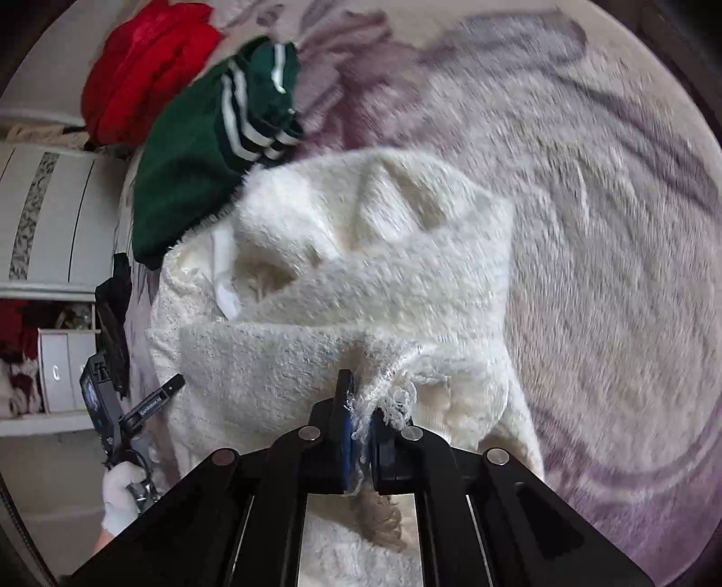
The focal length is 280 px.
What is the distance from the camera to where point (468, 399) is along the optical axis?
117 millimetres

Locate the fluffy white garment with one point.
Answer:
[361, 270]

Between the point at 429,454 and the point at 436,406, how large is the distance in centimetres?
5.4

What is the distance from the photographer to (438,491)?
0.176 feet

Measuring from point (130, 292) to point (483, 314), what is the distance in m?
0.59

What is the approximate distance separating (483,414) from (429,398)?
1.13 inches

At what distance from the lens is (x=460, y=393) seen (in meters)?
0.12

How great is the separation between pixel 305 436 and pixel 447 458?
4.1cm

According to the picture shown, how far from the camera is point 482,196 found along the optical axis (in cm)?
14.1

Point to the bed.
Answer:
(609, 225)

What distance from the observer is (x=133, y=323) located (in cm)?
38.1

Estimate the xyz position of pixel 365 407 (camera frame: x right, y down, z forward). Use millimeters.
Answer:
(1, 33, 89)

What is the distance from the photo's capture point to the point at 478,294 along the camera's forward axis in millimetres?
131

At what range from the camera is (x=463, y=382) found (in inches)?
4.57

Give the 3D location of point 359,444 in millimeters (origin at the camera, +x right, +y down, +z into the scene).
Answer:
(-1, 45, 84)

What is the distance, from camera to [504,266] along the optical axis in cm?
13.4
